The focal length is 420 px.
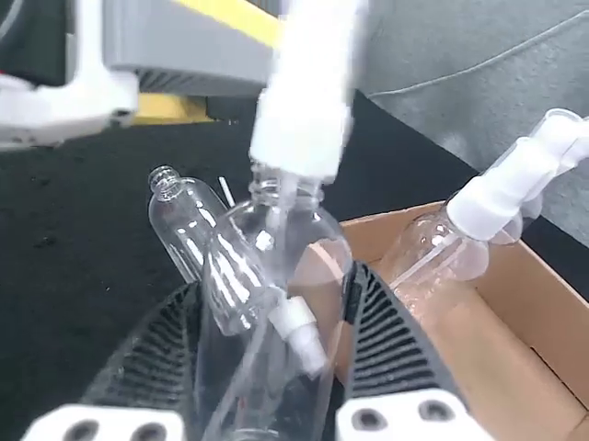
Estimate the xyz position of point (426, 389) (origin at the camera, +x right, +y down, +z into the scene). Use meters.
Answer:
(0.027, 0.034, 0.083)

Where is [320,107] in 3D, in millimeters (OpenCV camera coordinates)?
(8, -27, 102)

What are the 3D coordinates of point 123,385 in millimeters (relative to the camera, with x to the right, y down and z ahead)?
(-34, 35, 86)

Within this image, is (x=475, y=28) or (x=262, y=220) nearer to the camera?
(x=262, y=220)

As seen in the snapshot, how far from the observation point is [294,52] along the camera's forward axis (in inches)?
3.89

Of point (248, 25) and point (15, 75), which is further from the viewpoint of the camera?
point (248, 25)

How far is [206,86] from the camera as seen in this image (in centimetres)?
9.9

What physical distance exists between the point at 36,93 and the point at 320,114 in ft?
0.194

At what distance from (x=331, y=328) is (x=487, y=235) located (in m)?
0.094

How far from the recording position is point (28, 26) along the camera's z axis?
72 mm

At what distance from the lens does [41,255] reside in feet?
0.720

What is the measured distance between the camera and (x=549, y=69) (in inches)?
14.28

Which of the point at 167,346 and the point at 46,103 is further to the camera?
the point at 167,346

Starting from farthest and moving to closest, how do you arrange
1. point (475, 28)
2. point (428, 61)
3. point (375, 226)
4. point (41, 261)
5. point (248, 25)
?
1. point (428, 61)
2. point (475, 28)
3. point (375, 226)
4. point (41, 261)
5. point (248, 25)

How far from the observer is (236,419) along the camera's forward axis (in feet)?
0.421

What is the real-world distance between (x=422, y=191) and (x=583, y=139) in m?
0.184

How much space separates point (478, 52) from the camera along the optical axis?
0.385 metres

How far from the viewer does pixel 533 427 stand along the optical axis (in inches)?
9.37

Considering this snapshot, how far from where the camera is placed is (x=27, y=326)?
7.60 inches

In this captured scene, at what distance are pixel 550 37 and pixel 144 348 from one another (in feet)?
1.299

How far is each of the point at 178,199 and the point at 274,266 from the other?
0.131 metres

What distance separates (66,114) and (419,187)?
0.342 meters

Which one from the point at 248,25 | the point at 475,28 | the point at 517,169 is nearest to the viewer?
the point at 248,25
